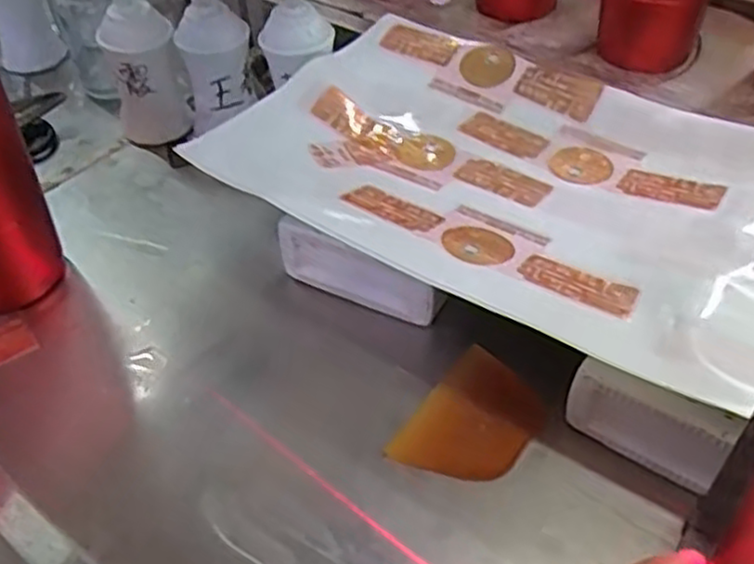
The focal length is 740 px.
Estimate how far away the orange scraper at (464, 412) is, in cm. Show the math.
Endpoints: (489, 352), (398, 462)
Physical span ≈ 7.6 cm
Span in the image = √((489 − 398)² + (462 − 352)²) = 143 px
Distance from the camera = focal length × physical span ÷ span in the image = 740 × 7.6 ÷ 143 = 39.3 cm
